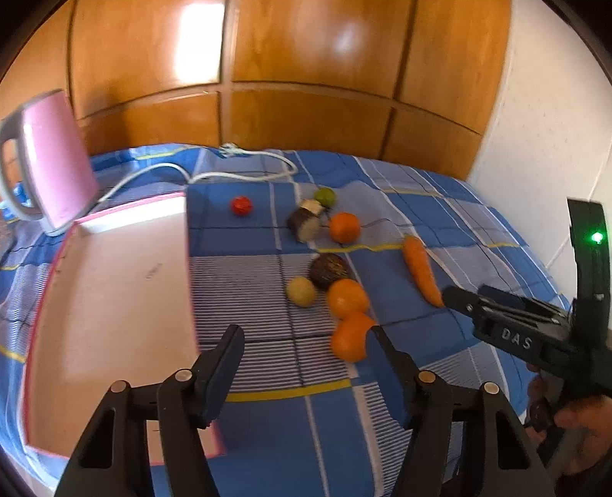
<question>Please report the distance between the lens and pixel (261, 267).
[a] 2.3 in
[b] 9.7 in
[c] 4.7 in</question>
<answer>b</answer>
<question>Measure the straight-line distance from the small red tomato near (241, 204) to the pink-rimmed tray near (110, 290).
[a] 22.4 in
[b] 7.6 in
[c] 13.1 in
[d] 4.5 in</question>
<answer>b</answer>
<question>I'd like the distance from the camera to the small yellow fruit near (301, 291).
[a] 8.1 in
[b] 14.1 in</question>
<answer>a</answer>
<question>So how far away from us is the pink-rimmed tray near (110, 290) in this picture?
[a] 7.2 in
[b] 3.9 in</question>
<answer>a</answer>
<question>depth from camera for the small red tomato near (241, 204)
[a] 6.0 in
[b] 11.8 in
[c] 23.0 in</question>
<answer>b</answer>
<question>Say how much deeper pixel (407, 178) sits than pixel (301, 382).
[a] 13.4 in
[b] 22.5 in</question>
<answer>a</answer>
